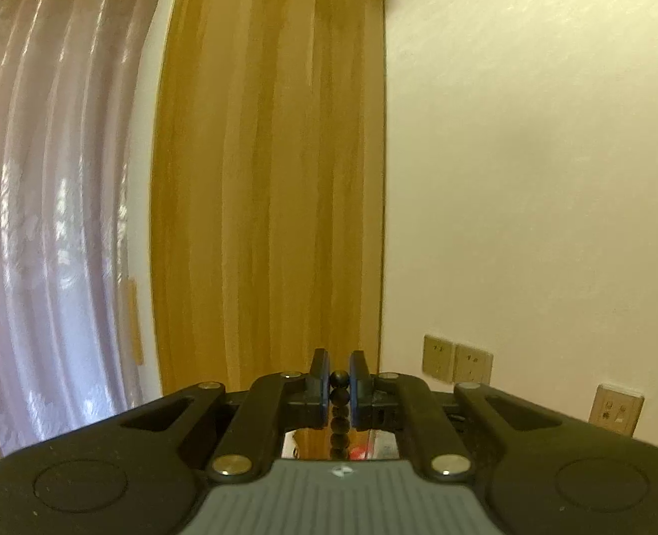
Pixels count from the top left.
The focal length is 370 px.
Measured in 3D, the distance from pixel (x=423, y=88) to the wooden panel at (x=272, y=174) is 0.36m.
Looking at the sheer curtain at (x=46, y=225) and the wooden panel at (x=272, y=174), the one further back is the sheer curtain.
The 3D distance between pixel (x=582, y=4) and the sheer curtain at (x=46, y=225) comes to 1.65m.
